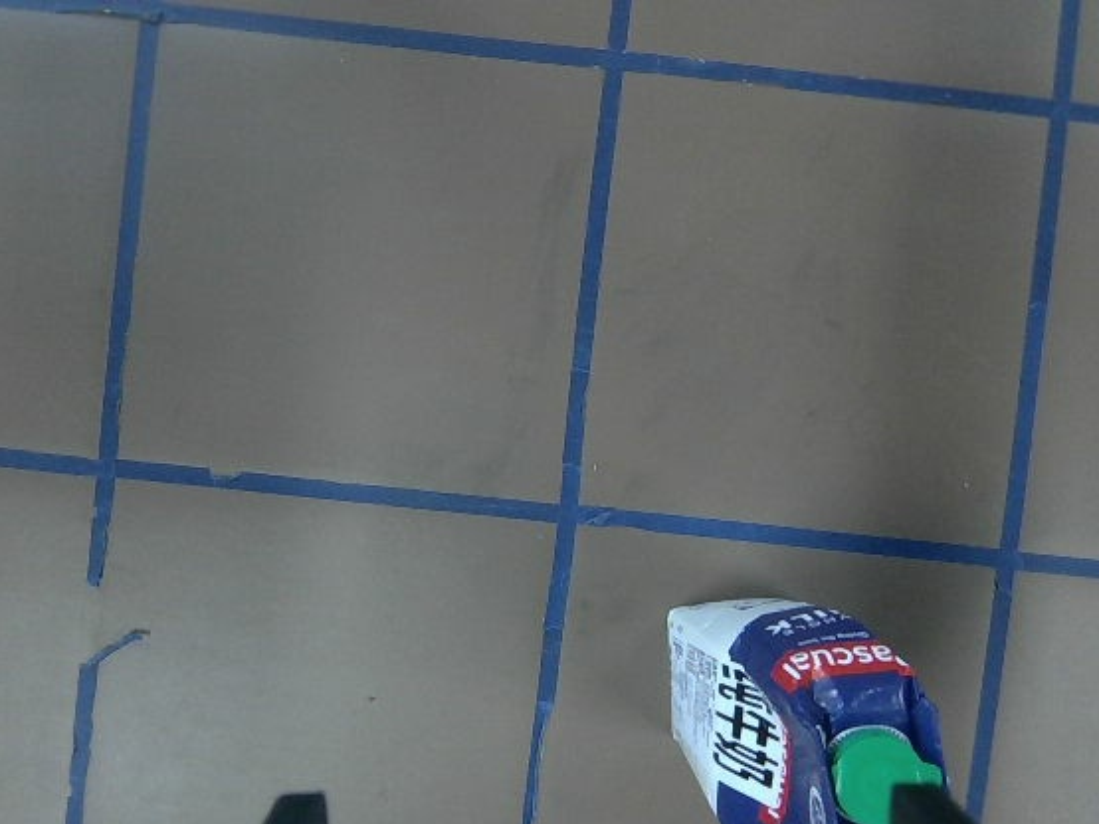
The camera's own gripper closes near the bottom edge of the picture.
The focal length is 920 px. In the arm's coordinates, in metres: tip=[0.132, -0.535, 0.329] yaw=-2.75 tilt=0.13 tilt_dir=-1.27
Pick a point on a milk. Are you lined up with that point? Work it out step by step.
Milk: at (779, 743)
Where the gripper would land: (552, 595)
Offset right in the picture ≈ 0.081 m
Offset up in the picture ≈ -0.042 m
Picture right, in the arm's axes = (cos(yaw), sin(yaw)) = (cos(-2.75), sin(-2.75)) = (-0.924, -0.382)
Picture up, in the arm's axes = (-sin(yaw), cos(yaw)) = (0.382, -0.924)
Move = offset right · picture right + offset up · picture up = 0.081 · (-0.924, -0.382) + (-0.042) · (0.382, -0.924) = (-0.091, 0.008) m
Goal = tip + move = (0.132, -0.535) + (-0.091, 0.008) = (0.041, -0.527) m
Distance to move = √((-0.091)² + 0.008²) = 0.091 m
Lined up (within 0.02 m)? 0.091 ≥ 0.02, so no
